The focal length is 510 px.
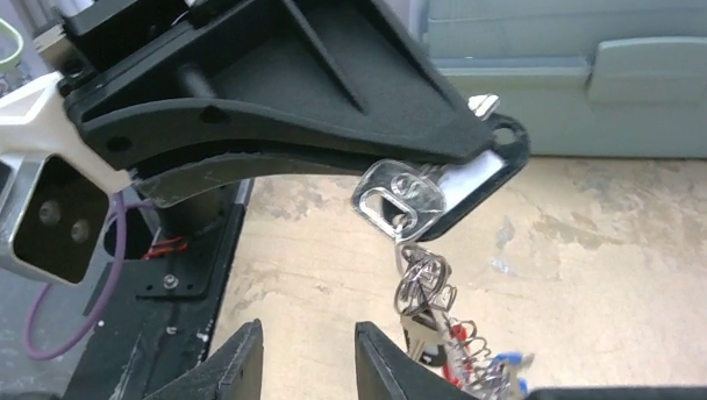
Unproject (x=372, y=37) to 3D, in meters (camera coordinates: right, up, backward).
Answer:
(0.005, 0.050, -0.159)

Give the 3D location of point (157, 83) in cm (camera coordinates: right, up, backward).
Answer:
(-6.1, 3.6, -15.3)

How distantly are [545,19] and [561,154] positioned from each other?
0.146 meters

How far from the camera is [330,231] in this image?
506mm

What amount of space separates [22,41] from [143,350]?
1.772 feet

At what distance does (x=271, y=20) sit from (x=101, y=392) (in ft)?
1.171

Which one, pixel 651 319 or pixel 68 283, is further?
pixel 651 319

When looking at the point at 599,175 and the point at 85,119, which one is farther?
the point at 599,175

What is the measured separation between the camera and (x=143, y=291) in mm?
456

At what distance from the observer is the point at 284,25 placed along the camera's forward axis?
0.162m

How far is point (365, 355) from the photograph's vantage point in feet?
0.376

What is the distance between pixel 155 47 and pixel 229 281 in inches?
13.55

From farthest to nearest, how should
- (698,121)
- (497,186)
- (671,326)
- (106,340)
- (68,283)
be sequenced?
(698,121)
(106,340)
(671,326)
(68,283)
(497,186)

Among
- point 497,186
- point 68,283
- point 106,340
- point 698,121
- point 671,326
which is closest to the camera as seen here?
point 497,186

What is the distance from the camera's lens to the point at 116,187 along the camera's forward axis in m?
0.200

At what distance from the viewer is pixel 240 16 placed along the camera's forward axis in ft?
0.507

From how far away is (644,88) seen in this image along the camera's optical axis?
0.461 meters

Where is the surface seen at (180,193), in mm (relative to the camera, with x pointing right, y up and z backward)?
(-65, 2, -184)

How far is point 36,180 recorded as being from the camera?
167 mm

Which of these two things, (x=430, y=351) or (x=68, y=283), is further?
(x=68, y=283)

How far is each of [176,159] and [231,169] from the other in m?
0.019

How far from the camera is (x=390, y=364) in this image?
0.100 metres

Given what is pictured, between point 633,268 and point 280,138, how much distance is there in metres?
0.389
